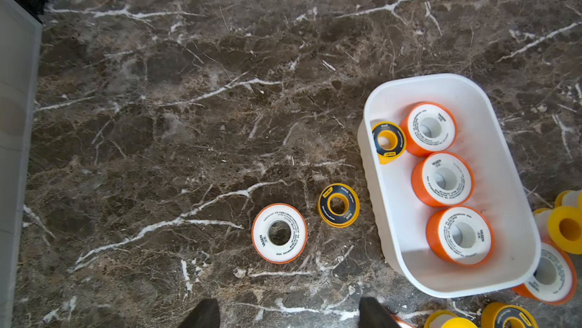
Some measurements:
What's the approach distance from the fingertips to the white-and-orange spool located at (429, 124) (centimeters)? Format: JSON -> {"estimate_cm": 25.5}
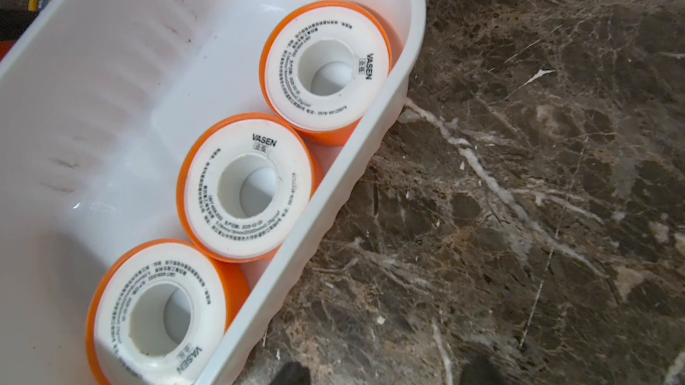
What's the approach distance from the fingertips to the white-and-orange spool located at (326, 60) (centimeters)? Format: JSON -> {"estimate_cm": 14.0}
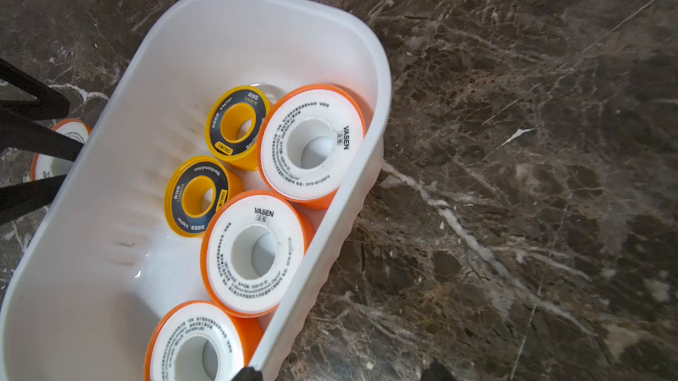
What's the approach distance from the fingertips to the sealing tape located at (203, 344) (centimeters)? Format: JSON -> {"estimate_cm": 5.9}
